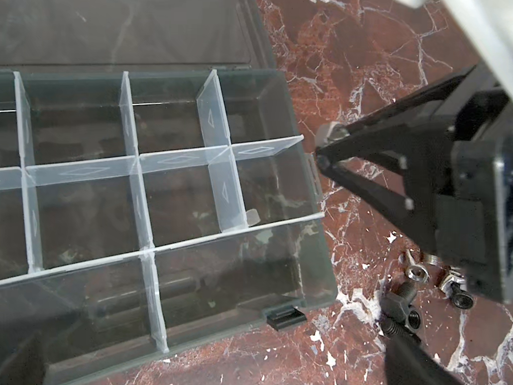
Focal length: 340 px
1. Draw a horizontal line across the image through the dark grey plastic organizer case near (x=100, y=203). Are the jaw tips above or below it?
Below
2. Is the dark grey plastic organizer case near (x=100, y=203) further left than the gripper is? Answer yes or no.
Yes
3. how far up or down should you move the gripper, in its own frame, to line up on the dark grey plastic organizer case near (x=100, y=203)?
Down by 6.5 centimetres
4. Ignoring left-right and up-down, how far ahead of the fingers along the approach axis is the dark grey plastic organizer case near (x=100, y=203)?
17.6 centimetres
